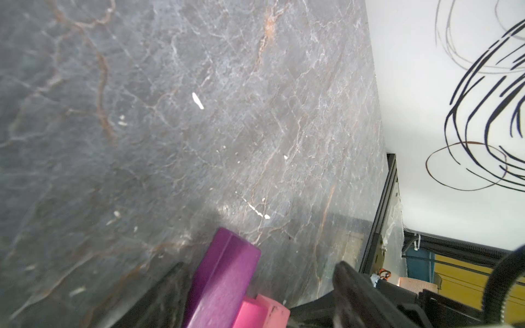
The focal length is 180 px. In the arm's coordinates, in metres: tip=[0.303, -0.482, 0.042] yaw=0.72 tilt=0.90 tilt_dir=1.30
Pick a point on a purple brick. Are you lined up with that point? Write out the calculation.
Purple brick: at (224, 278)
Where the gripper would land, going straight down: (244, 260)
Offset right in the image ≈ -0.012 m
Offset up in the image ≈ -0.005 m
Image right, in the arm's axes = (cos(yaw), sin(yaw)) = (cos(0.72), sin(0.72)) = (0.752, 0.659)
Image up, in the arm's axes = (-sin(yaw), cos(yaw)) = (-0.659, 0.752)
Move = offset right × image right + offset up × image up = -0.012 × (0.752, 0.659) + (-0.005) × (-0.659, 0.752) = (-0.006, -0.012) m
Target = tip + move = (0.303, -0.482) + (-0.006, -0.012) = (0.297, -0.494) m
Distance to move = √((-0.006)² + (-0.012)²) = 0.013 m
Lined up (within 0.02 m)? 0.013 < 0.02, so yes
